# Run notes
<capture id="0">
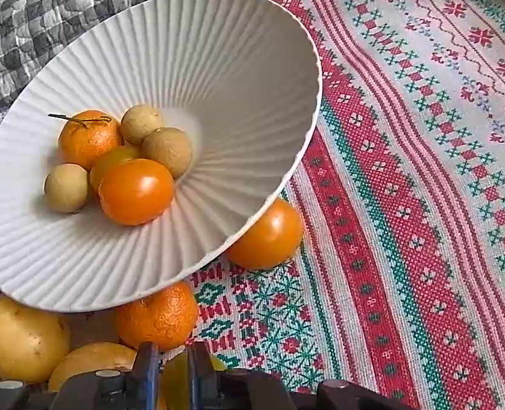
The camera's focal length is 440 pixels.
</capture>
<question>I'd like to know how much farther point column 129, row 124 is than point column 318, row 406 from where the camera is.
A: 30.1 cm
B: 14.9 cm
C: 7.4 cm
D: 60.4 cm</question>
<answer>B</answer>
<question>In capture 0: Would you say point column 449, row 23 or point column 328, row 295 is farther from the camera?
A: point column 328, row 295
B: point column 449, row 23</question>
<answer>B</answer>
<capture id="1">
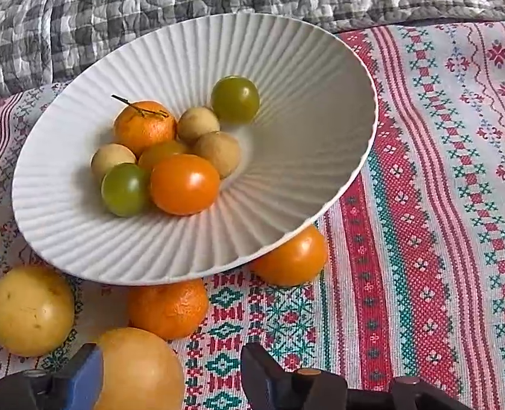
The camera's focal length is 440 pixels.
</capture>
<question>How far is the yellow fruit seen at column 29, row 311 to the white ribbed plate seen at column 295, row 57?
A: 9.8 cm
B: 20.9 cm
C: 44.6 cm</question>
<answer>B</answer>
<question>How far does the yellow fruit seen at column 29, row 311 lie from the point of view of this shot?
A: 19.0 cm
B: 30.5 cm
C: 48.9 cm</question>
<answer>A</answer>
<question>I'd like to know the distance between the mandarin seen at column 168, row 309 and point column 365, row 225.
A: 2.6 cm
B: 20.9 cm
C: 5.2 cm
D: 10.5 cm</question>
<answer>D</answer>
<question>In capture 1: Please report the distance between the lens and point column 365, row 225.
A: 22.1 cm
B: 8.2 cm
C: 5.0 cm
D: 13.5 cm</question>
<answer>A</answer>
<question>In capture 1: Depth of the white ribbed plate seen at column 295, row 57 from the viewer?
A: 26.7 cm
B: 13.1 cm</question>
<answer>A</answer>
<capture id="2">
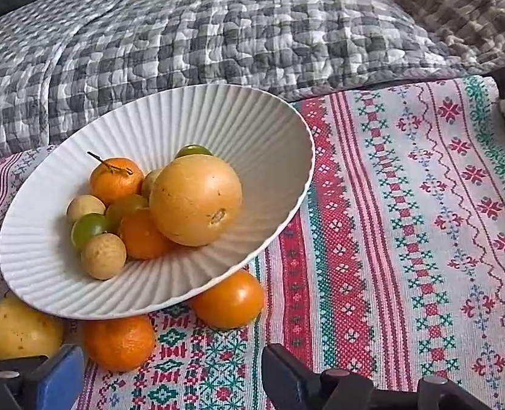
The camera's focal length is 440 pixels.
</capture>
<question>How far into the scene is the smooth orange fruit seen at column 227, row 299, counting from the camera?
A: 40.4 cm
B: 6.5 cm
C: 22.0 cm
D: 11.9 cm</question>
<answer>C</answer>
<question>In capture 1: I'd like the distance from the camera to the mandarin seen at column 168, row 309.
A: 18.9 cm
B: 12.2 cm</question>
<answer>A</answer>
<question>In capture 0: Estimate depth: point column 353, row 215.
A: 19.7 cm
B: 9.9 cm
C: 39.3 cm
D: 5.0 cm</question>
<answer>A</answer>
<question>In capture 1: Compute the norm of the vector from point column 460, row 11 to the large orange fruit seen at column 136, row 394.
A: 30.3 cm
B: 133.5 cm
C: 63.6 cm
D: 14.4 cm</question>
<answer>A</answer>
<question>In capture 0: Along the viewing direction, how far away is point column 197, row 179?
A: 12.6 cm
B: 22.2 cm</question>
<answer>B</answer>
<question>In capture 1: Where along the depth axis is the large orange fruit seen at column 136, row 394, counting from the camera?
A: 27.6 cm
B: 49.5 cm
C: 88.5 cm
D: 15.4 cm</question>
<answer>D</answer>
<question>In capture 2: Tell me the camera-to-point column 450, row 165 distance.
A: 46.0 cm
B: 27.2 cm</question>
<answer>B</answer>
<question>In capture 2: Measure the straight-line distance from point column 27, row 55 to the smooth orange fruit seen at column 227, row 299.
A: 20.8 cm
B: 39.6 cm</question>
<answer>B</answer>
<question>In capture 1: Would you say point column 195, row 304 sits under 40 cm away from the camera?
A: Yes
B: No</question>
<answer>A</answer>
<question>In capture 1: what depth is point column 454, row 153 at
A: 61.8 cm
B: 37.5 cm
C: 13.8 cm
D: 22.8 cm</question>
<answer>D</answer>
